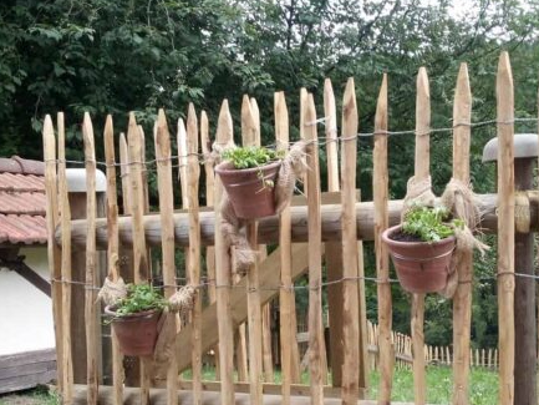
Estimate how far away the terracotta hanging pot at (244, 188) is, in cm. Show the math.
Endpoints: (216, 171), (279, 171)
Physical size ≈ 31.4 cm
Size in the image = 279 − 216 = 63 px
Focal length ≈ 860 px
Depth = focal length × physical size ÷ size in the image = 860 × 31.4 ÷ 63 = 428.6 cm
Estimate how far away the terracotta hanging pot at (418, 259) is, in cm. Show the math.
Endpoints: (380, 239), (455, 239)
Physical size ≈ 32.9 cm
Size in the image = 455 − 380 = 75 px
Depth = focal length × physical size ÷ size in the image = 860 × 32.9 ÷ 75 = 377.3 cm
